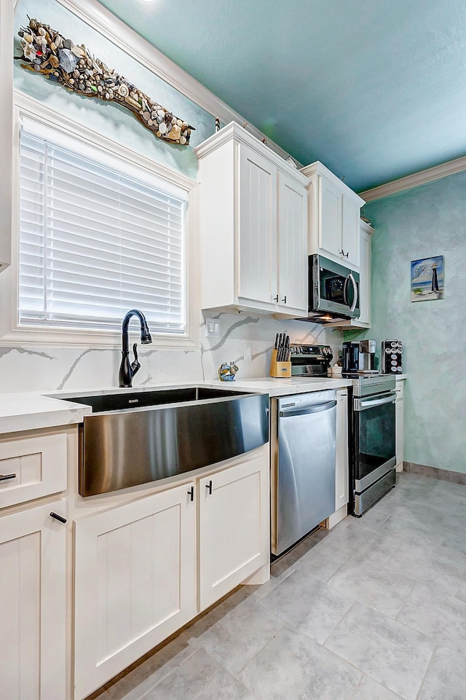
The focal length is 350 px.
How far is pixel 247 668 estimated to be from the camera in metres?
1.27

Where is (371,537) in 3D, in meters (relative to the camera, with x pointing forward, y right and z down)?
(2.20, 0.87, 1.17)

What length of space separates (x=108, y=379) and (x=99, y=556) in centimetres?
88

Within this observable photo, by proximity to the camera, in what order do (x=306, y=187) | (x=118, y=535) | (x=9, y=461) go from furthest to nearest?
(x=306, y=187) > (x=118, y=535) > (x=9, y=461)

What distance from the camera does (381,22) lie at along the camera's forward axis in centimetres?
183

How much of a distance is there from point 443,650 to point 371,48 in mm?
2929

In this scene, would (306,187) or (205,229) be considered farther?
(306,187)

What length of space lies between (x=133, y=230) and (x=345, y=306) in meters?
1.84

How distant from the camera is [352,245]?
3092mm

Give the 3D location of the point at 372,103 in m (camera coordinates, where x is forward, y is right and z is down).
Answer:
(2.41, 0.96, -1.69)

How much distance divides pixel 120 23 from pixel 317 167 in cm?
148

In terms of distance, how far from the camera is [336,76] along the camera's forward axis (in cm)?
216

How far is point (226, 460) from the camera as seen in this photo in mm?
1489

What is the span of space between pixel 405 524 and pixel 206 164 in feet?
8.80

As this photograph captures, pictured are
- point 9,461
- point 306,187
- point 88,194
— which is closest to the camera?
point 9,461

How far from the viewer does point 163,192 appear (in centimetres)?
206

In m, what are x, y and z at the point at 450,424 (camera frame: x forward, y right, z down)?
(3.23, 2.00, 0.68)

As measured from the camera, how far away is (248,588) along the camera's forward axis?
5.65 ft

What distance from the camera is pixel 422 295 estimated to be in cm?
338

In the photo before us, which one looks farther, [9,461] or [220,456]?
[220,456]

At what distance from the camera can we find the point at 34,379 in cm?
150

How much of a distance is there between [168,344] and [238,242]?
2.36ft

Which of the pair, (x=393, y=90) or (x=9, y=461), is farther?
(x=393, y=90)
